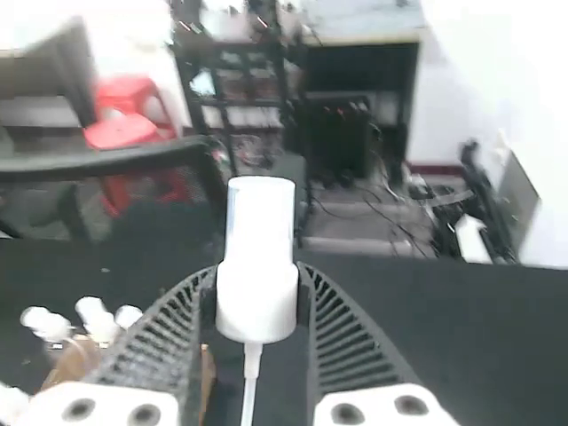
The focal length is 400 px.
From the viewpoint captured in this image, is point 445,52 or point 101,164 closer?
point 101,164

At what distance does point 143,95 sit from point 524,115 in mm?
1470

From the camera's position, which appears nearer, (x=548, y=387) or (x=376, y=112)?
(x=548, y=387)

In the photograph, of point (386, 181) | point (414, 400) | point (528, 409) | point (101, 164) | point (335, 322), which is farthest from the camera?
point (386, 181)

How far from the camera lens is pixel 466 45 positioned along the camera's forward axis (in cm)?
138.0

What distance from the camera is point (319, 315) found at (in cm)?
10.8

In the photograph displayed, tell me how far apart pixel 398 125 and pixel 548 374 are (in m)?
1.296

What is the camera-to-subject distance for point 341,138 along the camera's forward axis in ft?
5.043

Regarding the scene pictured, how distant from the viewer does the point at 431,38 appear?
4.566 ft

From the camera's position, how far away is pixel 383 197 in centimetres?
155.6

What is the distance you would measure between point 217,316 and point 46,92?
2.068 m

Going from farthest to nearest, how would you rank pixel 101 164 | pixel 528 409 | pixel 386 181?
pixel 386 181 → pixel 101 164 → pixel 528 409

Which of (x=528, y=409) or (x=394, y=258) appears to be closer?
(x=528, y=409)

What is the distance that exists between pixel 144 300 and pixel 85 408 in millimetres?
482

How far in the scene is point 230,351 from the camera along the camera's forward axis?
0.450 meters

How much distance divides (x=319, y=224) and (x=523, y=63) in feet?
2.626

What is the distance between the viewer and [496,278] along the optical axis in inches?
18.91

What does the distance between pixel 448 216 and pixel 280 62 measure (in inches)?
28.02

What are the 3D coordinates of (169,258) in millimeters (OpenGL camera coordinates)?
(-159, -72, -581)

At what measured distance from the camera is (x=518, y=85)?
1.174 m

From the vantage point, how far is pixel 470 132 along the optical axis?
1.558 metres

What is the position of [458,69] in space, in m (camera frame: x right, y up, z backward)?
(0.638, 0.496, -1.433)

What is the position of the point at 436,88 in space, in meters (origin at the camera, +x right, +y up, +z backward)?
(0.582, 0.447, -1.489)
